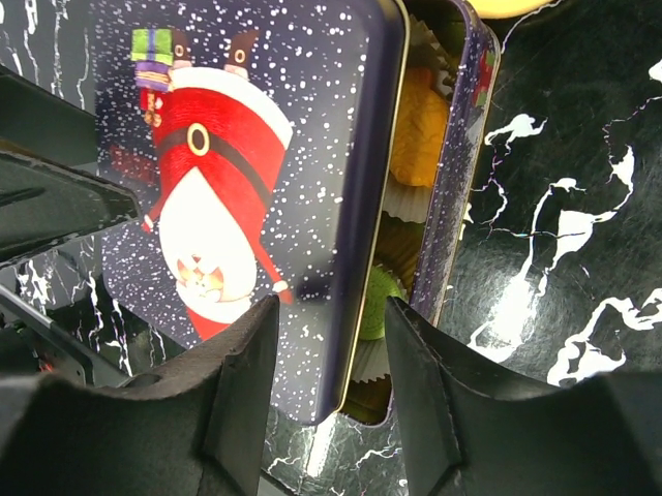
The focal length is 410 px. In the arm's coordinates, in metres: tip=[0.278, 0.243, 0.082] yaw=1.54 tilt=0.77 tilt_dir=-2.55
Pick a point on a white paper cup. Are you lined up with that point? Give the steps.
White paper cup: pixel (401, 204)
Spot straight below the gripper: (330, 305)
Offset right in the picture ≈ 0.010 m
Offset up in the picture ≈ 0.032 m
Picture right, in the arm's axes = (cos(yaw), sin(yaw)) = (cos(1.54), sin(1.54)) = (0.031, 1.000)
Picture up, in the arm's axes = (-sin(yaw), cos(yaw)) = (-1.000, 0.031)
Move = offset right · picture right + offset up · picture up = 0.010 · (0.031, 1.000) + 0.032 · (-1.000, 0.031) = (-0.032, 0.011) m
New position = tip + move = (0.278, 0.243) + (-0.032, 0.011) = (0.246, 0.254) m
Distance to move = √((-0.032)² + 0.011²) = 0.034 m
Lined up (within 0.02 m)? 0.034 ≥ 0.02, so no
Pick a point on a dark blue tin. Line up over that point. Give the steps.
Dark blue tin: pixel (462, 155)
Spot straight below the gripper: (330, 305)
Offset right in the picture ≈ 0.036 m
Offset up in the picture ≈ 0.053 m
Picture right, in the arm's axes = (cos(yaw), sin(yaw)) = (cos(1.54), sin(1.54)) = (0.031, 1.000)
Picture up, in the arm's axes = (-sin(yaw), cos(yaw)) = (-1.000, 0.031)
Move = offset right · picture right + offset up · picture up = 0.036 · (0.031, 1.000) + 0.053 · (-1.000, 0.031) = (-0.052, 0.038) m
New position = tip + move = (0.278, 0.243) + (-0.052, 0.038) = (0.226, 0.281) m
Distance to move = √((-0.052)² + 0.038²) = 0.064 m
Lined up to begin with (within 0.02 m)? 0.064 ≥ 0.02, so no
